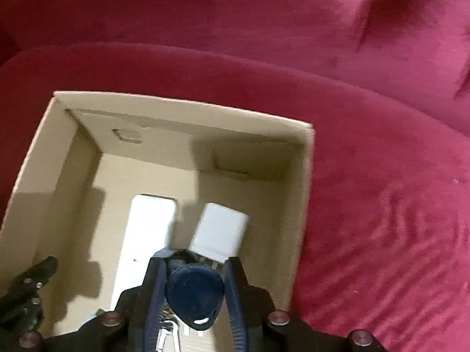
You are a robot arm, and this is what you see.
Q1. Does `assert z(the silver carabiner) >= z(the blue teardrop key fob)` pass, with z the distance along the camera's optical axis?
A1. yes

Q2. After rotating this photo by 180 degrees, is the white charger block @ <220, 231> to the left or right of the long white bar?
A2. left

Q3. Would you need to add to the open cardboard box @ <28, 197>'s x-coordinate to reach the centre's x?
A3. yes

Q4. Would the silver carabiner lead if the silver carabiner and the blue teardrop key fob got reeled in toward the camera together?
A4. no

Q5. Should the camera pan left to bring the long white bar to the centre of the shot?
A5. yes

